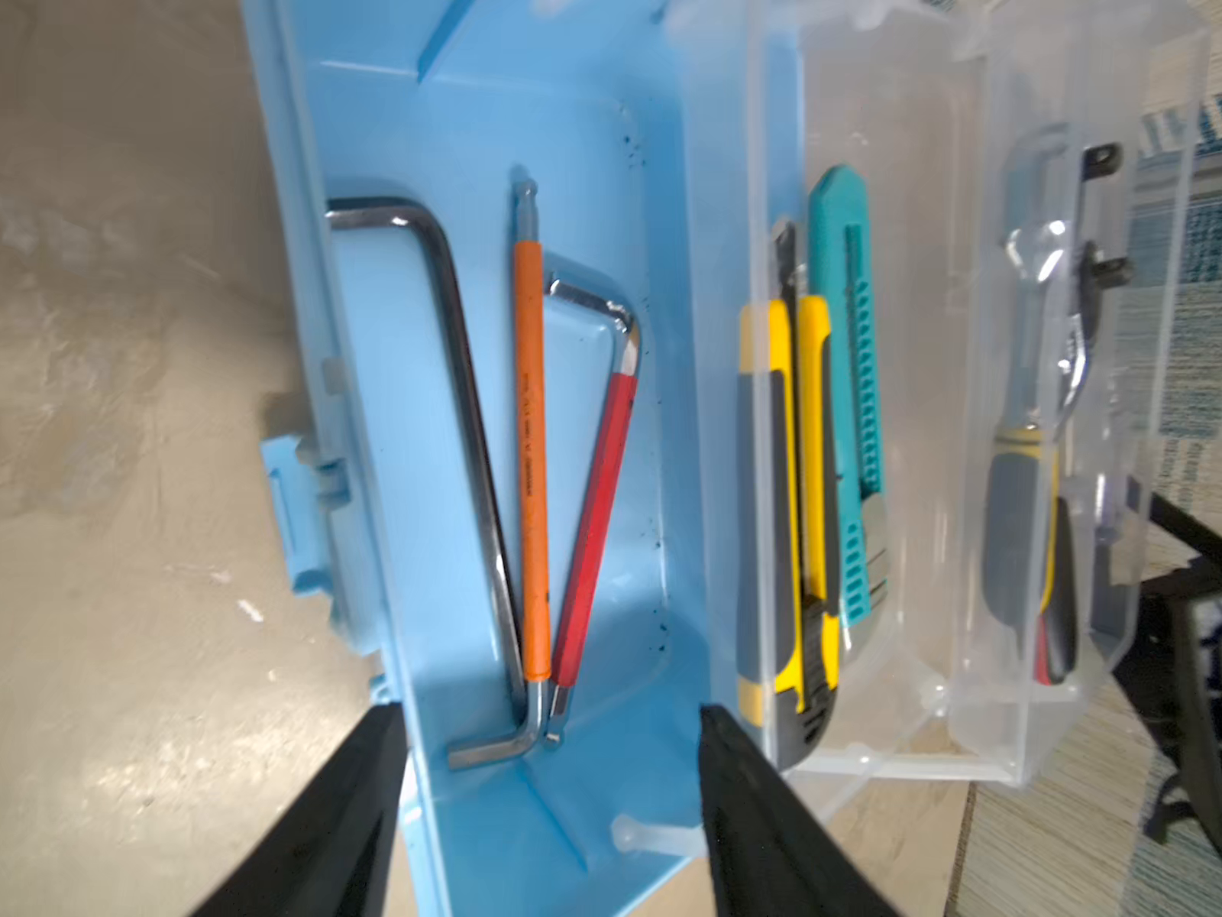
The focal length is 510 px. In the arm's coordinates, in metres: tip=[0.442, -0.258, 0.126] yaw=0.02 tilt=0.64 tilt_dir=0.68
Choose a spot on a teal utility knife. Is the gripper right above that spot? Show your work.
Teal utility knife: at (838, 269)
Where the gripper would land: (390, 569)
Offset right in the image ≈ 0.116 m
Offset up in the image ≈ 0.095 m
Image right, in the arm's axes = (cos(yaw), sin(yaw)) = (cos(0.02), sin(0.02)) = (1.000, 0.020)
Image up, in the arm's axes = (-sin(yaw), cos(yaw)) = (-0.020, 1.000)
Move = offset right × image right + offset up × image up = 0.116 × (1.000, 0.020) + 0.095 × (-0.020, 1.000) = (0.114, 0.097) m
Goal = tip + move = (0.442, -0.258) + (0.114, 0.097) = (0.556, -0.161) m
Distance to move = √(0.114² + 0.097²) = 0.150 m
Lined up (within 0.02 m)? 0.150 ≥ 0.02, so no
